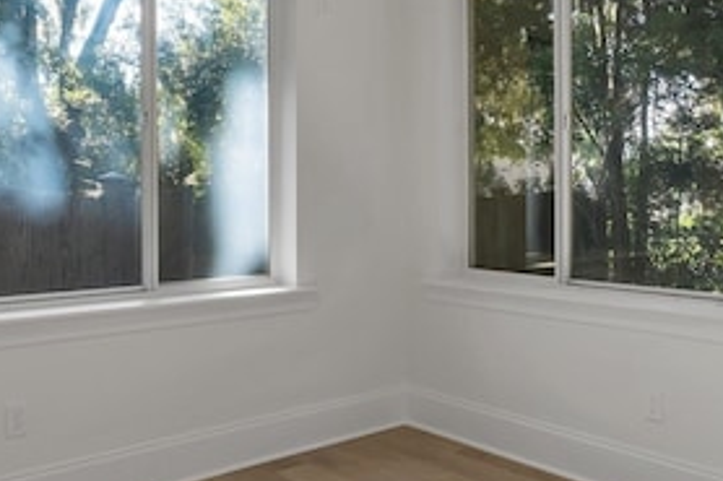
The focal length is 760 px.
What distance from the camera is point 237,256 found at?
3.61 meters

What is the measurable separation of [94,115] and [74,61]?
8.9 inches

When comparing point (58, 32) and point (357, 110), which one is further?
point (357, 110)

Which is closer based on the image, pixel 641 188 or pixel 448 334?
pixel 641 188

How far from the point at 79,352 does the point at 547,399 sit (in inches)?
76.8

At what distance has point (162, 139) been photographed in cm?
331

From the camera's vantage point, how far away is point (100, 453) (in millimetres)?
3041

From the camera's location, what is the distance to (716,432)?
273 cm

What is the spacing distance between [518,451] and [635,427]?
0.63m

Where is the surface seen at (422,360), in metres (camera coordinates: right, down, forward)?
(0.33, 0.61, 3.96)

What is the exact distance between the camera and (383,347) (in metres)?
3.93

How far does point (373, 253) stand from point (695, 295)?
1.58 meters

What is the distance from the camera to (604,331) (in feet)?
10.2

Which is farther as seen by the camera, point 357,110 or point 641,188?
point 357,110

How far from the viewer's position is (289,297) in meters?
3.56

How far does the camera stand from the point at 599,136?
127 inches

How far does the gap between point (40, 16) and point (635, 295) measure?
8.63ft

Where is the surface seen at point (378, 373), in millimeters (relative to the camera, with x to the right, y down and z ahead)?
(96, 673, 3926)

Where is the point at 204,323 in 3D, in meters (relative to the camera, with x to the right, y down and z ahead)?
(-0.67, 0.35, 3.31)

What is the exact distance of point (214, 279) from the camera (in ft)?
11.6

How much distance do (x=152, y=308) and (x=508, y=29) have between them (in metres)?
2.10
